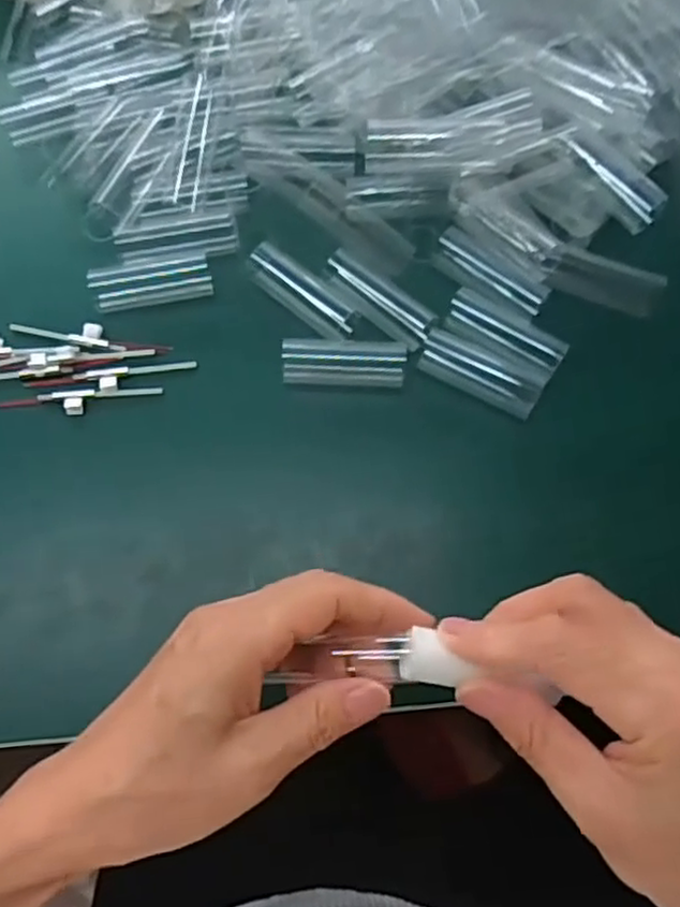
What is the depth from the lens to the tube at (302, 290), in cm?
37.0
